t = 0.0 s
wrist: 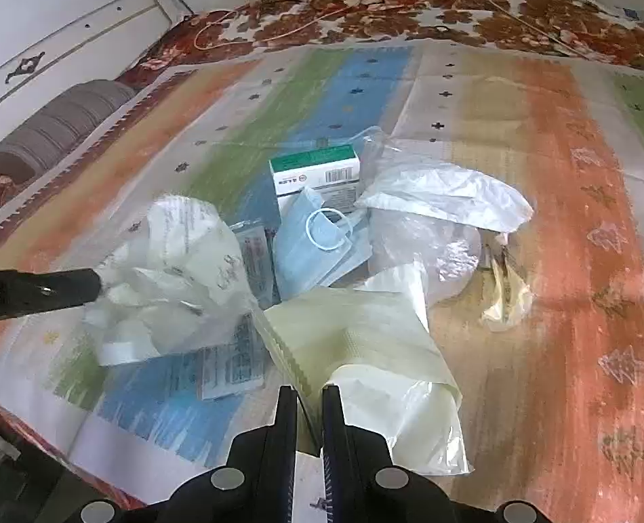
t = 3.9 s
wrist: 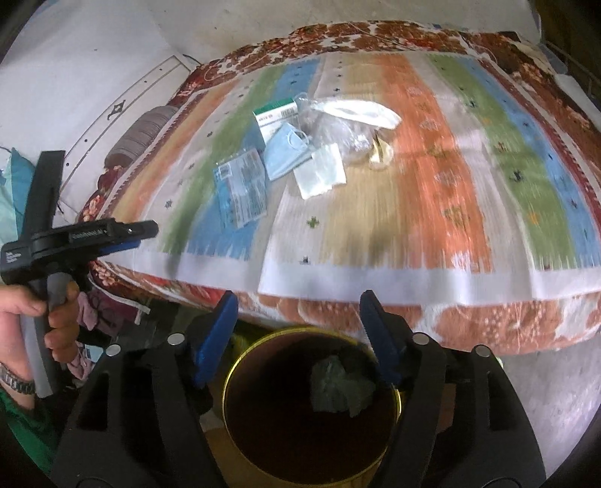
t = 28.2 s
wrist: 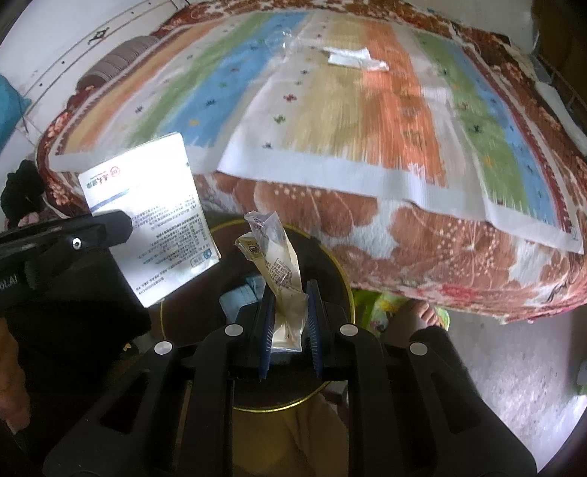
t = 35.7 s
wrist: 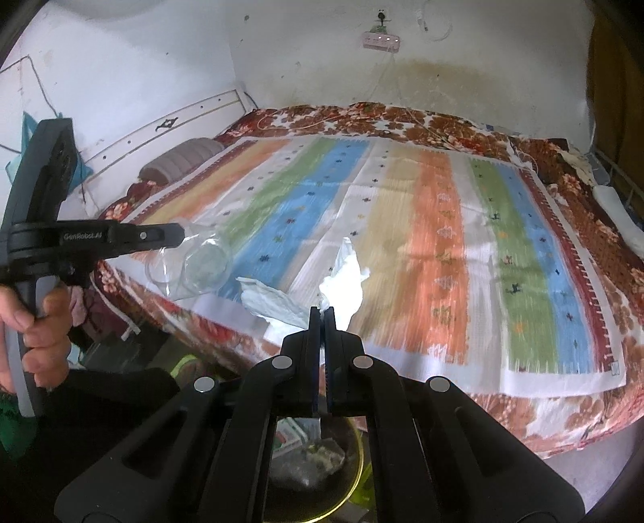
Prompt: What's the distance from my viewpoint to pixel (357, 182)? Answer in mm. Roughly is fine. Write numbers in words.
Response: six hundred forty-five millimetres

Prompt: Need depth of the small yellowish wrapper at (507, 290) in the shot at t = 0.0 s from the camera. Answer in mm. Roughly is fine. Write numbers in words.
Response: two hundred eighty-one millimetres

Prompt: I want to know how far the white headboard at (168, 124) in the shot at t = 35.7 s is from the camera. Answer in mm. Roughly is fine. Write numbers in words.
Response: nine hundred eighty-seven millimetres

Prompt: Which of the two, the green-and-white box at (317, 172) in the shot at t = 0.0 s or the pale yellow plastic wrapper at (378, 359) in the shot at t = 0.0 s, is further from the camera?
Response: the green-and-white box

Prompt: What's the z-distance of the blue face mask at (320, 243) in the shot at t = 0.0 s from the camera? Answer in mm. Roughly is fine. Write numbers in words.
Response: three hundred twenty-four millimetres

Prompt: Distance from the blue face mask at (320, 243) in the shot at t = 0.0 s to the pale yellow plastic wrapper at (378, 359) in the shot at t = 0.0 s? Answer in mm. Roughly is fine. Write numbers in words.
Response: one hundred eighty-one millimetres

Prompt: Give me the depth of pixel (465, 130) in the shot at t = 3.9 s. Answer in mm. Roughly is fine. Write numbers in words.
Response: three hundred nine millimetres

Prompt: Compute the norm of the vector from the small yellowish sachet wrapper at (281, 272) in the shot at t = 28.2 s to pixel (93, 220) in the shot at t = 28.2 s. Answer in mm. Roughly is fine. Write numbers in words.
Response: one hundred six millimetres

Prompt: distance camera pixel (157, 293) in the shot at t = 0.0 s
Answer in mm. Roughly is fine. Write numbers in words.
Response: two hundred three millimetres

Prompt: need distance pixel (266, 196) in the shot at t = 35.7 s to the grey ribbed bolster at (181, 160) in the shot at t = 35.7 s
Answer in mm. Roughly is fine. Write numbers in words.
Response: five hundred eighty-seven millimetres

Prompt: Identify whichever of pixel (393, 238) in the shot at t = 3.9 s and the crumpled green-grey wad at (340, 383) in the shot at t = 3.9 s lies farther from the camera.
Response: the crumpled green-grey wad at (340, 383) in the shot at t = 3.9 s

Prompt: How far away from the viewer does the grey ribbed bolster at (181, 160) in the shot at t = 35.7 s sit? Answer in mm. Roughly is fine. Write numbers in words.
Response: nine hundred three millimetres

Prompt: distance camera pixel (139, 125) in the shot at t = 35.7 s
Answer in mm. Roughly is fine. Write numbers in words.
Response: eight hundred fifty millimetres

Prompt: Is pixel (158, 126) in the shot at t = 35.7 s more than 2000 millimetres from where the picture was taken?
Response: nope

